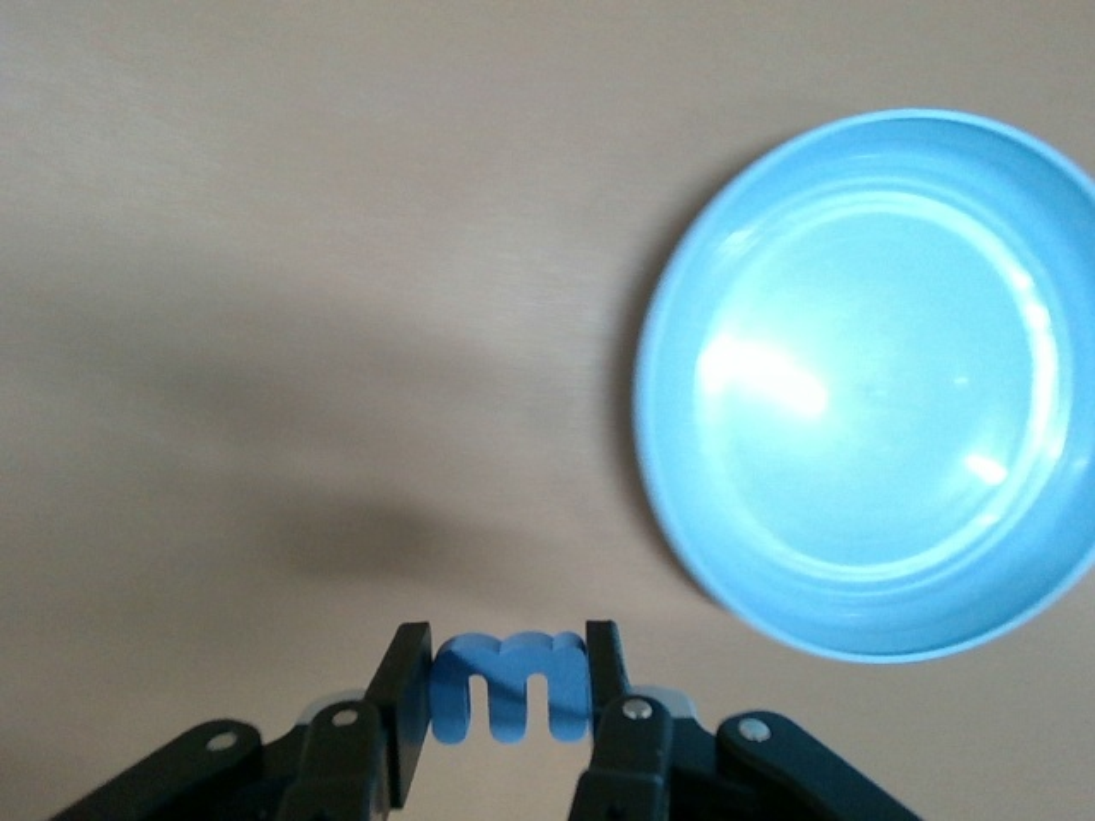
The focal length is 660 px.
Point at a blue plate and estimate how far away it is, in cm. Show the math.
Position in the image: (864, 377)
Edge pixels: (864, 117), (864, 661)
Size in the image = 661 − 117 = 544 px
Actual size ≈ 19.3 cm
Depth = focal length × actual size / size in the image = 660 × 19.3 / 544 = 23.4 cm
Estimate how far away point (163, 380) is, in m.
0.23
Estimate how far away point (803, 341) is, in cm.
24.8
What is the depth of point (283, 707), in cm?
24.5
